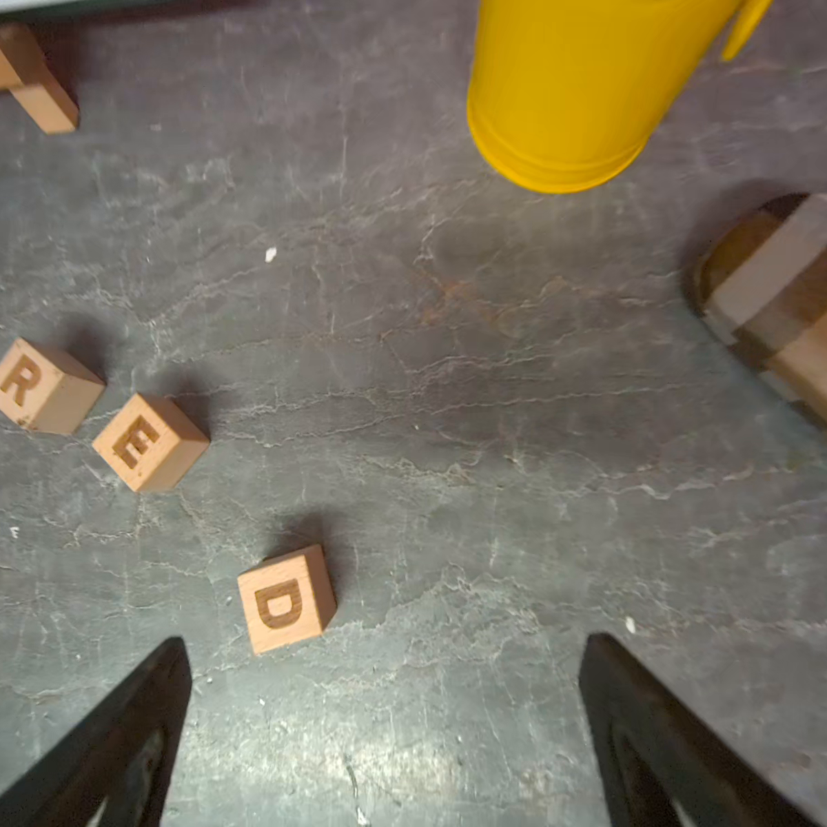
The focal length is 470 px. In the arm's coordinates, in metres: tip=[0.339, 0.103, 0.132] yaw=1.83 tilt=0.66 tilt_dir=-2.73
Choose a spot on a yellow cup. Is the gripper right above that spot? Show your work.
Yellow cup: pixel (565, 94)
Going straight down, the gripper lands at: (413, 577)
Offset right in the picture ≈ 0.061 m
Offset up in the picture ≈ 0.173 m
Picture right, in the arm's axes = (cos(yaw), sin(yaw)) = (cos(1.83), sin(1.83)) = (-0.256, 0.967)
Picture up, in the arm's axes = (-sin(yaw), cos(yaw)) = (-0.967, -0.256)
Move = offset right × picture right + offset up × picture up = 0.061 × (-0.256, 0.967) + 0.173 × (-0.967, -0.256) = (-0.183, 0.015) m
Goal = tip + move = (0.339, 0.103) + (-0.183, 0.015) = (0.156, 0.118) m
Distance to move = √((-0.183)² + 0.015²) = 0.184 m
Lined up (within 0.02 m)? 0.184 ≥ 0.02, so no
